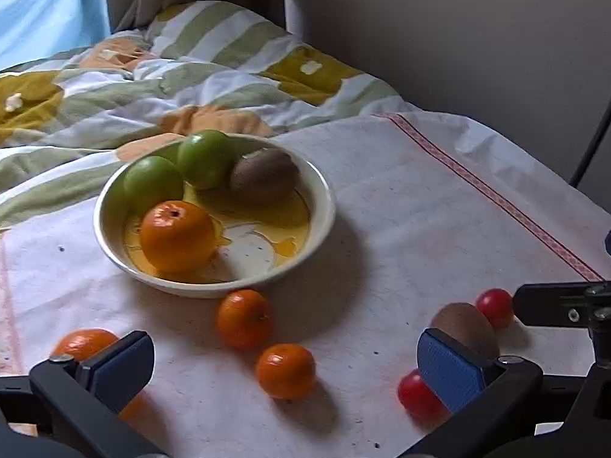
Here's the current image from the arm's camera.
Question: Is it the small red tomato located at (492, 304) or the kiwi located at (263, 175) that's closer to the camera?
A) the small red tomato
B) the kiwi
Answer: A

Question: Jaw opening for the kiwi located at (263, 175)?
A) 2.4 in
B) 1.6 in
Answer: A

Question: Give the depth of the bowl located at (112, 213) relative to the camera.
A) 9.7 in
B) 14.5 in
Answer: B

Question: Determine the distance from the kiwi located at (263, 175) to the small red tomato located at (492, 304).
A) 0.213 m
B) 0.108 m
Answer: A

